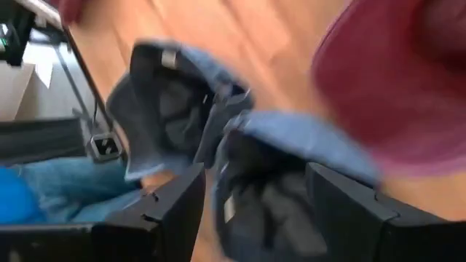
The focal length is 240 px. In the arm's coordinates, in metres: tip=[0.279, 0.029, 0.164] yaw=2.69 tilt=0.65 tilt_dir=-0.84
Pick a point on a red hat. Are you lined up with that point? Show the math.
Red hat: at (389, 68)
Going straight down, the gripper lands at: (327, 139)
Offset right in the picture ≈ 0.040 m
Offset up in the picture ≈ 0.063 m
Picture right, in the arm's axes = (cos(yaw), sin(yaw)) = (cos(2.69), sin(2.69)) = (-0.900, 0.436)
Picture up, in the arm's axes = (-sin(yaw), cos(yaw)) = (-0.436, -0.900)
Move = offset right * picture right + offset up * picture up = 0.040 * (-0.900, 0.436) + 0.063 * (-0.436, -0.900) = (-0.063, -0.039) m
Target = tip + move = (0.279, 0.029) + (-0.063, -0.039) = (0.216, -0.010) m
Distance to move = sqrt((-0.063)^2 + (-0.039)^2) = 0.074 m
Lined up (within 0.02 m)? 0.074 >= 0.02, so no
